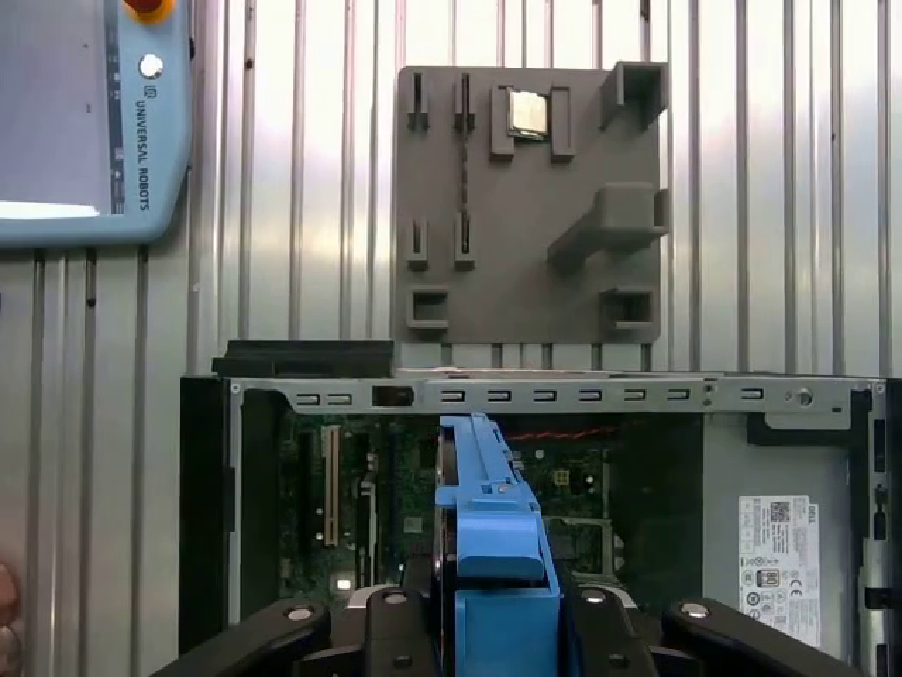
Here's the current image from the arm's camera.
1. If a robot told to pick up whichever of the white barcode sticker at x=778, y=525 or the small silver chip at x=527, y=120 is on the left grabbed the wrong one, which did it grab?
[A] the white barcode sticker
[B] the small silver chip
[A] the white barcode sticker
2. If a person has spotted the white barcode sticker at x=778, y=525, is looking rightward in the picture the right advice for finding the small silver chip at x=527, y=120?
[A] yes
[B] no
[B] no
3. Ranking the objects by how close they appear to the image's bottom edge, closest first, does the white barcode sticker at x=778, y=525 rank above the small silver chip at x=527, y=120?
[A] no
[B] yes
[B] yes
